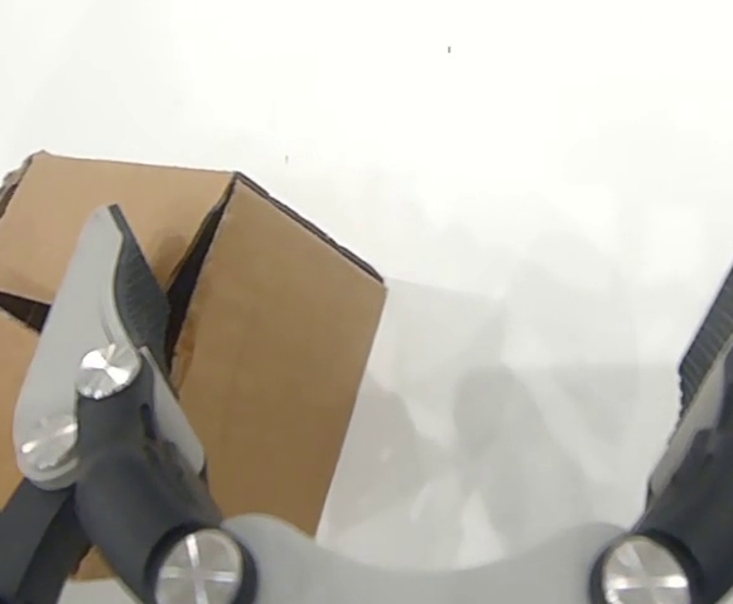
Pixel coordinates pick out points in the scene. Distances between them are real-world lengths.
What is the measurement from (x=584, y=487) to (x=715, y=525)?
0.099 m

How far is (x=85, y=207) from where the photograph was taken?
146mm

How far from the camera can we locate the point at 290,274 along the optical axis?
0.155m

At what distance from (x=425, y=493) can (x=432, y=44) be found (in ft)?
0.528

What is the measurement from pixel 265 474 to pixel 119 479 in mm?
86

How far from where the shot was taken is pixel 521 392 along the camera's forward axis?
0.579ft

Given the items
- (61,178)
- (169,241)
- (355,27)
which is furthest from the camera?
(355,27)

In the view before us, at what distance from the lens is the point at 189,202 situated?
0.129 m

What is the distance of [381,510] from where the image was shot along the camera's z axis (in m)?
0.184

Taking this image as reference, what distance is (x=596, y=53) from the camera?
0.197m

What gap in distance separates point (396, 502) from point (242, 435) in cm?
5.5

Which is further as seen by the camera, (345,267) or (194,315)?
(345,267)

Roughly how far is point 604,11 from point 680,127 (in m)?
0.057

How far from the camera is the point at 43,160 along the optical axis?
0.162 metres

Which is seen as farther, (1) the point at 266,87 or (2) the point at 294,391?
(1) the point at 266,87

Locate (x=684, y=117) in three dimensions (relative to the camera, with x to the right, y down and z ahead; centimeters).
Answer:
(10.2, -5.7, 17.8)

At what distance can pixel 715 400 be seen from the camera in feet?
0.261

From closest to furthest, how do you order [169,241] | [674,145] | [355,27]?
1. [169,241]
2. [674,145]
3. [355,27]

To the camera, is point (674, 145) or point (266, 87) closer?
point (674, 145)

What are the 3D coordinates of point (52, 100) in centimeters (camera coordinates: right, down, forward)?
(-16.8, -10.7, 32.1)

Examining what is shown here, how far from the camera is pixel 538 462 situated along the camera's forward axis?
170 millimetres

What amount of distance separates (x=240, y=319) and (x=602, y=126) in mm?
131

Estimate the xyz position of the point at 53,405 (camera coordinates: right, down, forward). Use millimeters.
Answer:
(-41, 14, 88)
